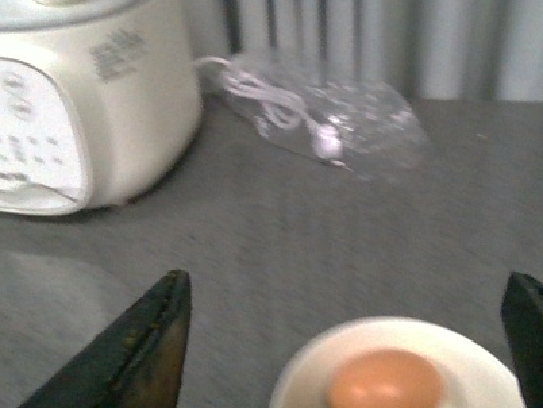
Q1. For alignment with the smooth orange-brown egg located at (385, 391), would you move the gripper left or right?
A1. right

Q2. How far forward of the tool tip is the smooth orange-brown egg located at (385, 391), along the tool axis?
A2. 9.0 cm more.

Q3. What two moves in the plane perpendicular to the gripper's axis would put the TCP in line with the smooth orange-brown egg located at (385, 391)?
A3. Shift 3.4 cm to the right and 14.8 cm down.

